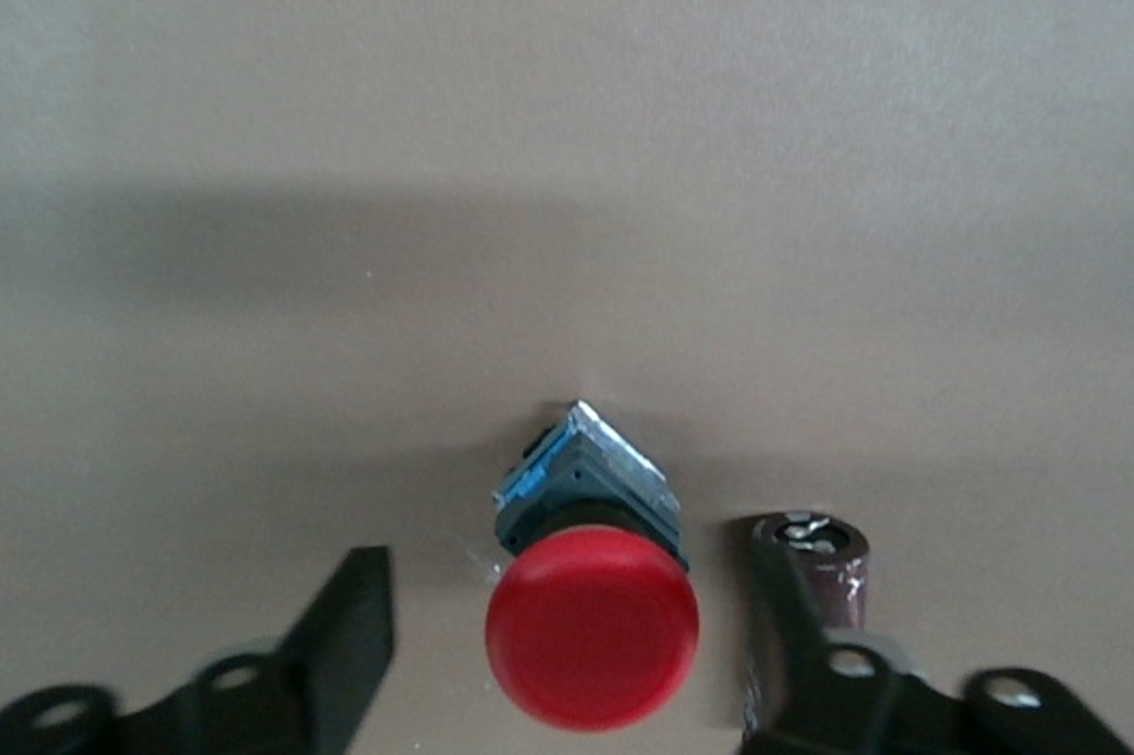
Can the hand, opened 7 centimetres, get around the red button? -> Yes
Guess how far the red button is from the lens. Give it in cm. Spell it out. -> Fourteen centimetres
